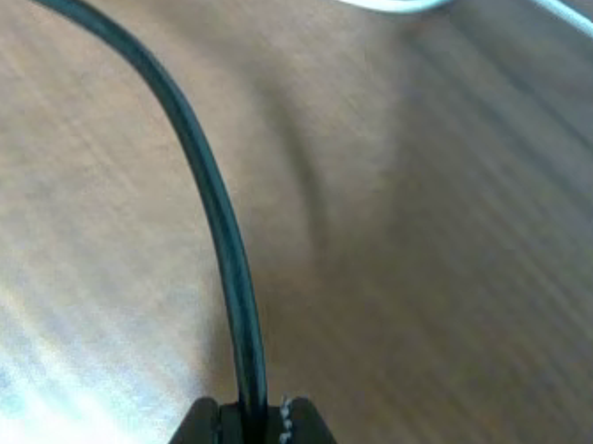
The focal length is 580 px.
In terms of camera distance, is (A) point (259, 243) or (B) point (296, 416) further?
(A) point (259, 243)

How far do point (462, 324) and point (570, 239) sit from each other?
0.122 ft

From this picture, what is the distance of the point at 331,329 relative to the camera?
0.469 ft

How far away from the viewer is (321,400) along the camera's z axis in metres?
0.140

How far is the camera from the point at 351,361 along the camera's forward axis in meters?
0.142

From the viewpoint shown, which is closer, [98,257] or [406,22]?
[98,257]

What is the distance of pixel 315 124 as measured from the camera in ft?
0.497

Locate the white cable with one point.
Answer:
(397, 2)

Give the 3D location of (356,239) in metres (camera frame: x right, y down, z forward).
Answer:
(0.015, 0.005, 0.148)

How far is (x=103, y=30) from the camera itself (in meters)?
0.147

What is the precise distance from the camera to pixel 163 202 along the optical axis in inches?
5.61

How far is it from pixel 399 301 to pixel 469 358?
22mm

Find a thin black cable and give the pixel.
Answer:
(199, 176)

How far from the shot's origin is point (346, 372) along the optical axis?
0.142 m

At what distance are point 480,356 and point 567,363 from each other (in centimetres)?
2.3

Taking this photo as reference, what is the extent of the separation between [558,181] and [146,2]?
11.9 centimetres

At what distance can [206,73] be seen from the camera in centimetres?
15.0

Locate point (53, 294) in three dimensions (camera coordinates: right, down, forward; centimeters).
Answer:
(-5.9, 1.8, 13.5)

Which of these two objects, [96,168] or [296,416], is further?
[96,168]
